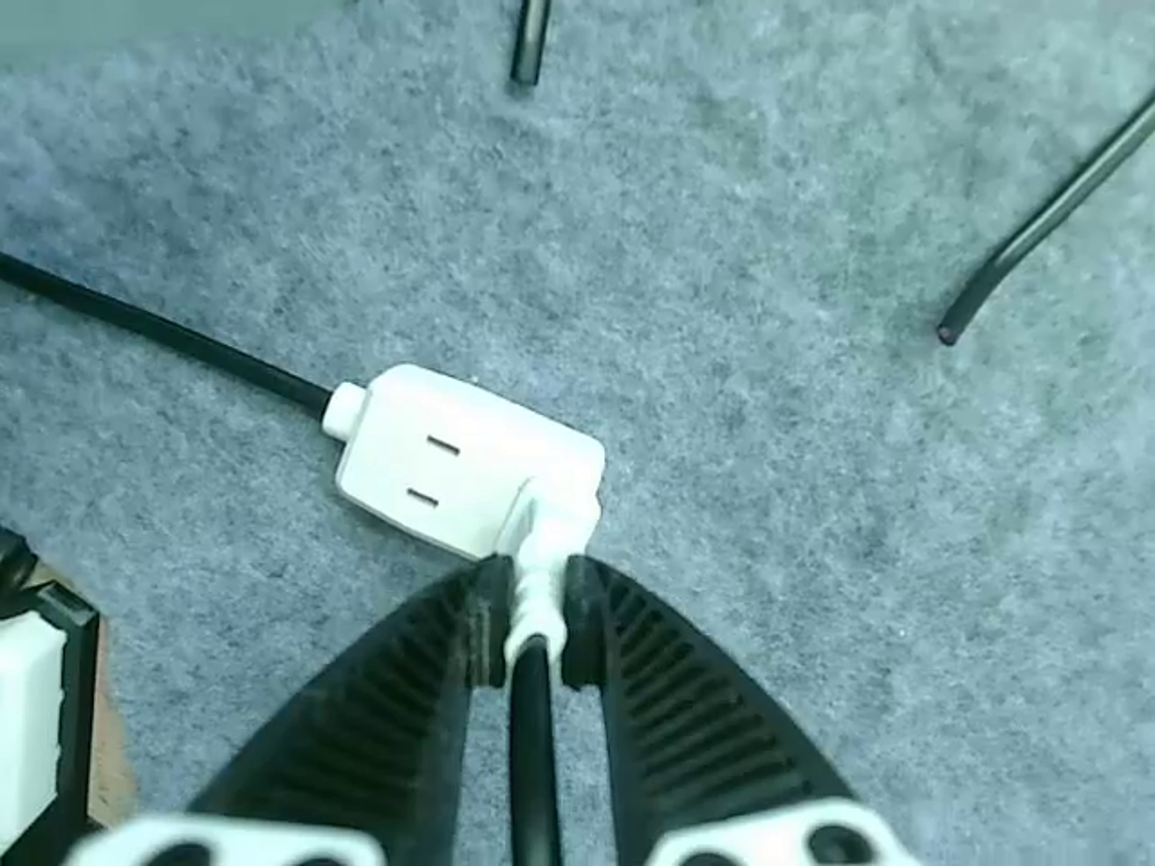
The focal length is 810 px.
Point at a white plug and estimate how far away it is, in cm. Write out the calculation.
Pixel: (439, 459)
Edge pixels: (426, 538), (488, 392)
Size in pixels = sqrt((488 - 426)^2 + (538 - 392)^2) = 159 px
True size: about 3.2 cm
Distance from the camera = focal length * true size / size in pixels = 810 * 3.2 / 159 = 16.3 cm
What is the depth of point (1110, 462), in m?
0.178
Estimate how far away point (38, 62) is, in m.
0.156
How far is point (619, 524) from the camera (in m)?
0.182
